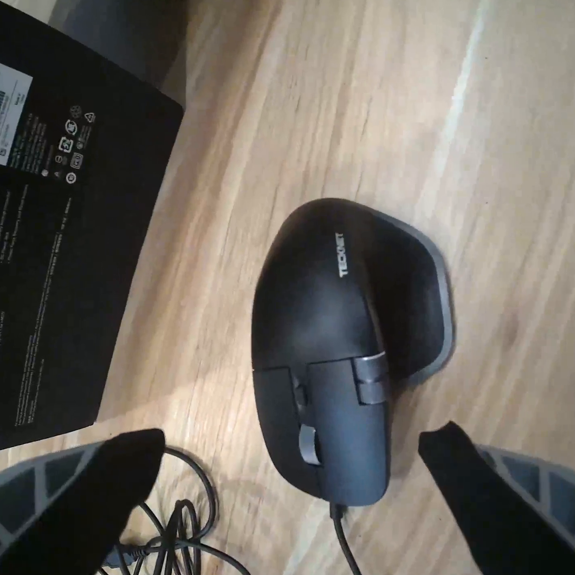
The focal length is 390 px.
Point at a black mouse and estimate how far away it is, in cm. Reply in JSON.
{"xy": [350, 313], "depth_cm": 12.9}
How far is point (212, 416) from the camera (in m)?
0.210
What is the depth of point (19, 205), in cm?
16.0
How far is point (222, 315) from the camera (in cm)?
20.5
